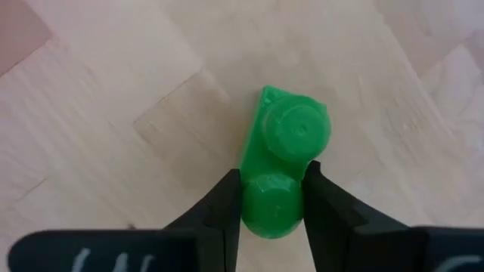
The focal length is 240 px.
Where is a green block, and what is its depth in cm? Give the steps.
Pixel: (281, 162)
Endpoints: (258, 235), (301, 95)
Apparent size = sqrt((301 - 258)**2 + (235 - 95)**2) = 146 px
Actual size ~ 5.7 cm
Distance from the camera = focal length * actual size / apparent size = 240 * 5.7 / 146 = 9.4 cm
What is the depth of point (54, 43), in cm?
11.2
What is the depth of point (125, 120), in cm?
12.0
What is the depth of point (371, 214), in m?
0.07
